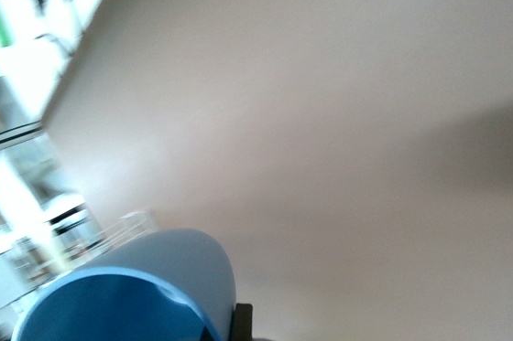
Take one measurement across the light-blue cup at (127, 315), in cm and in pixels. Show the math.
Real span: about 7.7 cm
Edges: (30, 310), (230, 321)
Apparent span = sqrt((230 - 30)^2 + (321 - 310)^2) = 200 px
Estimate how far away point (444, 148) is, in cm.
34.1
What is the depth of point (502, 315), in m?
0.384
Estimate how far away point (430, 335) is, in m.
0.468
